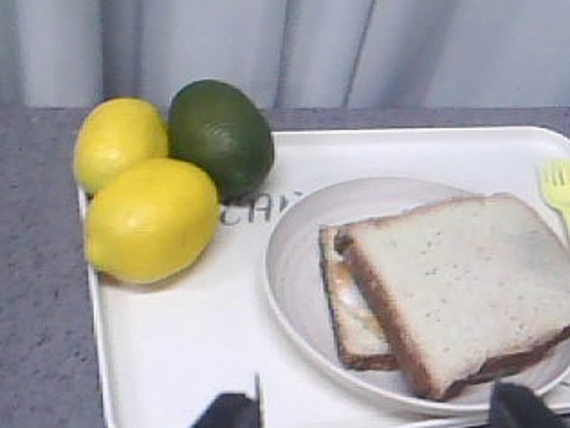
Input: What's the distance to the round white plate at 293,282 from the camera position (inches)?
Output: ~21.4 in
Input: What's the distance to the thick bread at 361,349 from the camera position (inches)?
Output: ~19.0 in
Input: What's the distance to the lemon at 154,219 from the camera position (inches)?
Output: ~19.1 in
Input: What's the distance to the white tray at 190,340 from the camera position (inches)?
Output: ~19.4 in
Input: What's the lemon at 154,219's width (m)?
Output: ~0.073 m
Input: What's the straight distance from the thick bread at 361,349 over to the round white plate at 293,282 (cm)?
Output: ~8.1 cm
